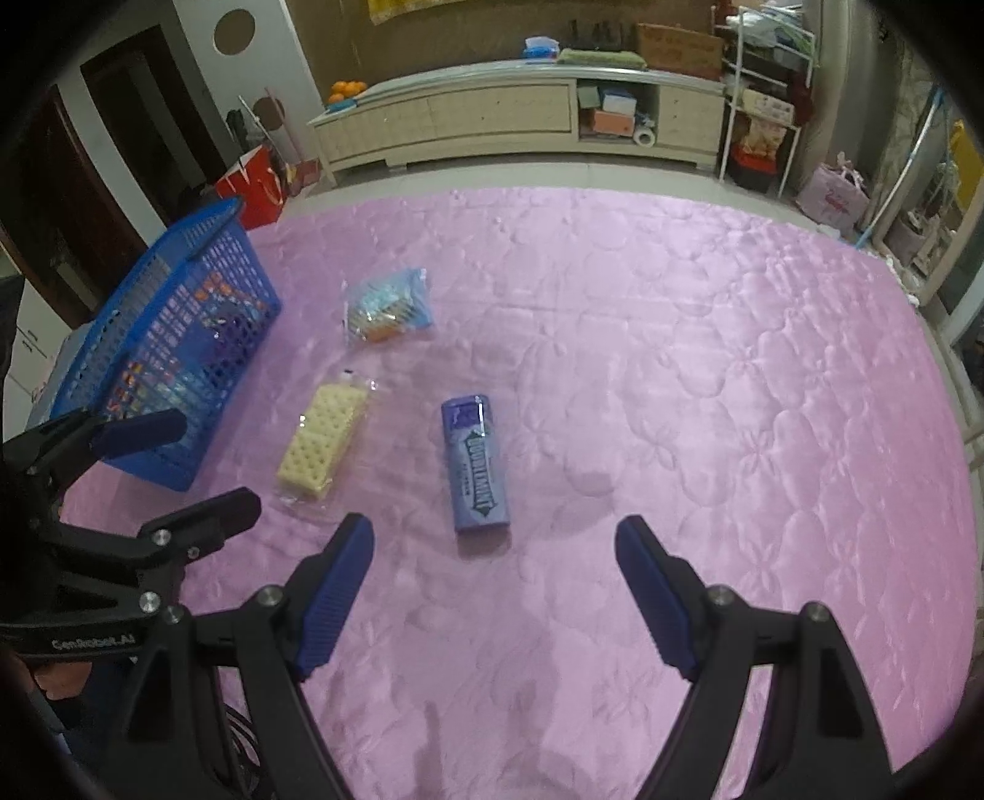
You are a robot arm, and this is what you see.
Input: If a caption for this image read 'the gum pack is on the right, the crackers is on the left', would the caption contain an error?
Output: no
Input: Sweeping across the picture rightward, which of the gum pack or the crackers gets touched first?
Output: the crackers
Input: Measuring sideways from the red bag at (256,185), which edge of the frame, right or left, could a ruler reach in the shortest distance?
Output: left
